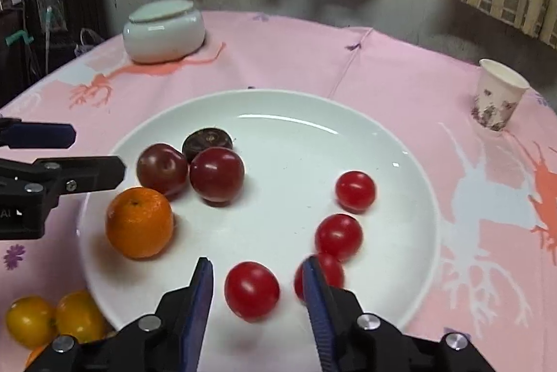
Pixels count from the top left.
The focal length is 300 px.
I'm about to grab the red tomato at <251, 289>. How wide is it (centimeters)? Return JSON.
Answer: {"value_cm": 3.2}
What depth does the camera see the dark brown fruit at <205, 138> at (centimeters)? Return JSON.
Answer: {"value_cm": 24.6}
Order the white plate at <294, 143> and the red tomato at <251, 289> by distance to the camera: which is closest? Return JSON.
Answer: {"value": "red tomato"}
